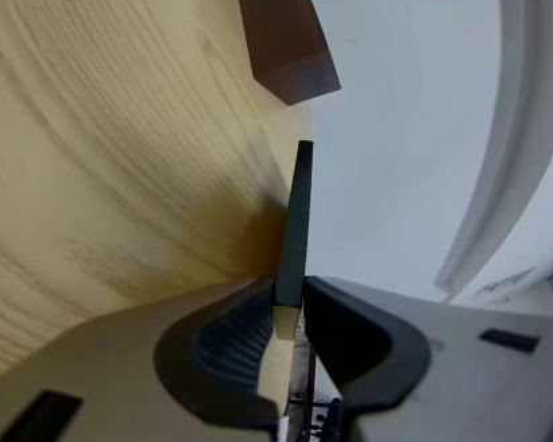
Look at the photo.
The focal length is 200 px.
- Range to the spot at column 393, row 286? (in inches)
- It's about 63.3 inches away.
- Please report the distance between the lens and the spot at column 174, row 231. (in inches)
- 4.3 inches or so.
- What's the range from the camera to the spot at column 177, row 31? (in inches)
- The depth is 4.1 inches.
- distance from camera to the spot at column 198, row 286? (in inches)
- It's roughly 4.8 inches from the lens.
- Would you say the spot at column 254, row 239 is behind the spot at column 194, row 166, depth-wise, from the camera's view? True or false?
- true
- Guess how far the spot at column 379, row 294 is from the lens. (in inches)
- 3.2 inches from the camera.
